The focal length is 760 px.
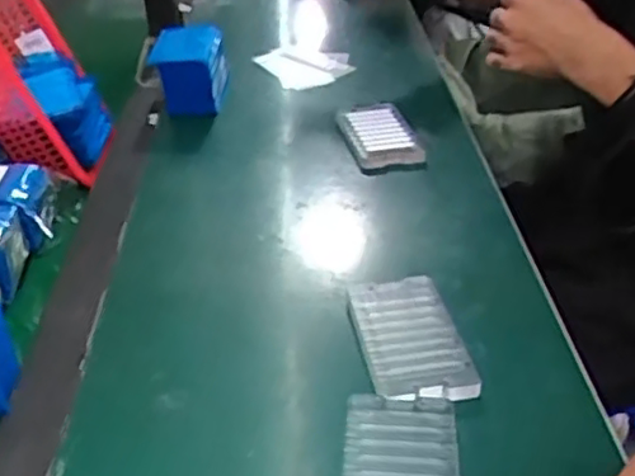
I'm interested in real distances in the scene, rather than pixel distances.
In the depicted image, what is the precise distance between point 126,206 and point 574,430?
1.466ft

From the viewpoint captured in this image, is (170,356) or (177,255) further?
(177,255)

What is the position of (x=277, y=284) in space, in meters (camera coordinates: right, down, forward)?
(-0.032, 0.038, 0.611)

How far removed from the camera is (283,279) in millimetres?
617

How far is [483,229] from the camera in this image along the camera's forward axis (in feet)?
2.237

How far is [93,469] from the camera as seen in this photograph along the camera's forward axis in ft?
1.518

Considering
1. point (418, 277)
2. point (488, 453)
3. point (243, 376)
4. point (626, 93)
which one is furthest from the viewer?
point (626, 93)

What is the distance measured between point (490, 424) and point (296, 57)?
674mm

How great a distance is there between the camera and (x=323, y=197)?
73.2 centimetres

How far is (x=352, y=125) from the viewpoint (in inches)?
33.22

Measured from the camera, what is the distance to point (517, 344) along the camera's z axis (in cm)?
55.3

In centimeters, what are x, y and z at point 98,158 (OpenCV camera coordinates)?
(-22.0, -8.0, 76.8)

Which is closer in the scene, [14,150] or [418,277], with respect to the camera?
[418,277]

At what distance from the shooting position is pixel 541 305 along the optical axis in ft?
1.930

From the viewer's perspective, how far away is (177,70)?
2.904 feet

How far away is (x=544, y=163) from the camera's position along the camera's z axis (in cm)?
114.6

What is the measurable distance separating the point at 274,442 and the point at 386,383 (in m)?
0.083

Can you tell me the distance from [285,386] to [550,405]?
0.182 meters

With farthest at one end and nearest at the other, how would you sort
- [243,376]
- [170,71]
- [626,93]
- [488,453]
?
[170,71]
[626,93]
[243,376]
[488,453]

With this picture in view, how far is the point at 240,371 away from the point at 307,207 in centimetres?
21.6

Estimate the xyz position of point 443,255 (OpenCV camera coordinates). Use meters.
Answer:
(0.107, 0.015, 0.643)

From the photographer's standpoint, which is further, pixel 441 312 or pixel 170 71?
pixel 170 71

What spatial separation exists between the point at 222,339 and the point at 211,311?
0.030m
